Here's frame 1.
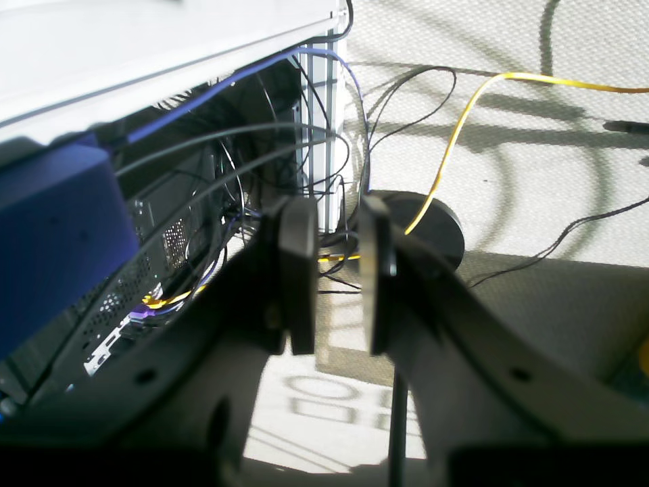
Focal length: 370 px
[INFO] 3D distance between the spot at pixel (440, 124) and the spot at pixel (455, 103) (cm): 3.6
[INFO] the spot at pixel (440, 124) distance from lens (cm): 58.2
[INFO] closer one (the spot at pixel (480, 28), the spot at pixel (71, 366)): spot at pixel (71, 366)
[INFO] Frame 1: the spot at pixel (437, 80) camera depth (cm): 54.8
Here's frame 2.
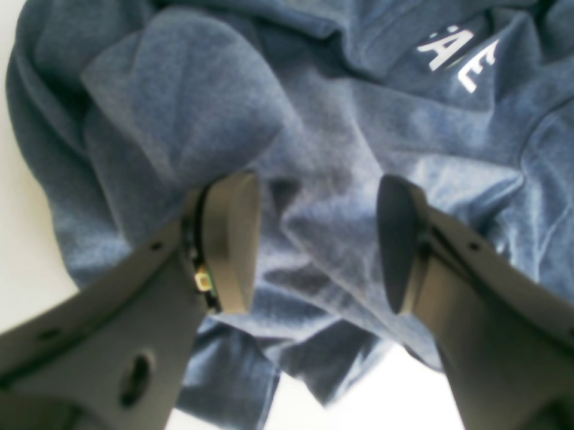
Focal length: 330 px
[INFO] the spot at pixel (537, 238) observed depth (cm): 18.9
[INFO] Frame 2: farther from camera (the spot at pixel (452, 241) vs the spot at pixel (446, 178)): spot at pixel (446, 178)
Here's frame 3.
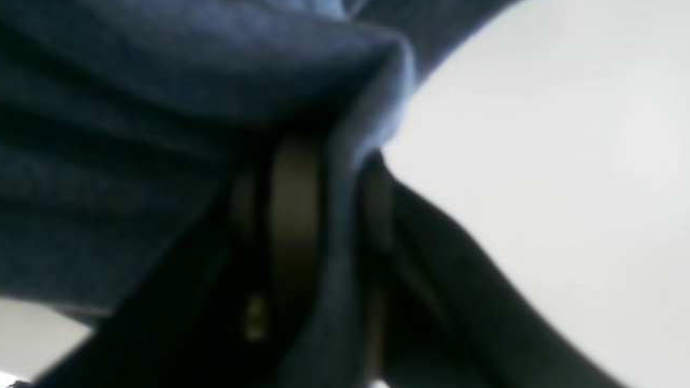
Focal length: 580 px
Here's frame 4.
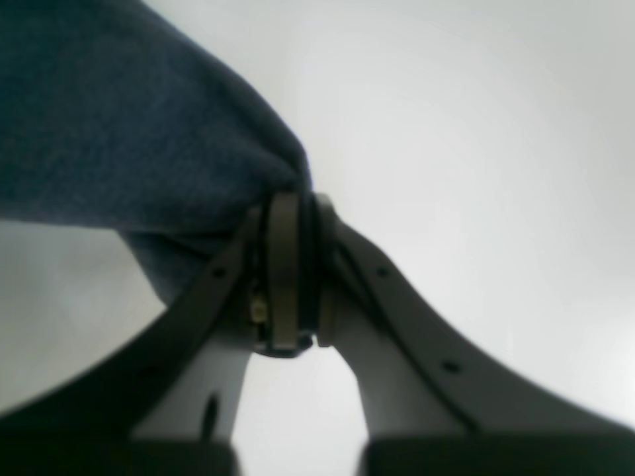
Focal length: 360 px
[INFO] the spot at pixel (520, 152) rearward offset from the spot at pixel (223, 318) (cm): 19.8
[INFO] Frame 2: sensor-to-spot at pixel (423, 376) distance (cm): 18.8
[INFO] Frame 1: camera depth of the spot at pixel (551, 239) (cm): 65.1
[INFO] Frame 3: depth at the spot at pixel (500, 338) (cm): 7.0
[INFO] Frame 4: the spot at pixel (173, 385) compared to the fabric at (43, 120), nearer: spot at pixel (173, 385)
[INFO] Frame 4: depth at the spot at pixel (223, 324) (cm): 7.3
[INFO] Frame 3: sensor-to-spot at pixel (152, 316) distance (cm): 7.4
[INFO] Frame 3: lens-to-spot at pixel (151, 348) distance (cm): 6.8
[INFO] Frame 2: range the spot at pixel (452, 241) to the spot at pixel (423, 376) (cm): 14.8
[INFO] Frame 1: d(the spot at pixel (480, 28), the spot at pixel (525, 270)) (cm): 43.4
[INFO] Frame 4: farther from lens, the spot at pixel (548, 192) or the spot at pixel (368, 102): spot at pixel (548, 192)
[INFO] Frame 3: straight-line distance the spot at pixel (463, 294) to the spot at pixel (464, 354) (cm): 1.0
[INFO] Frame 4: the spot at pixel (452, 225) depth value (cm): 24.7
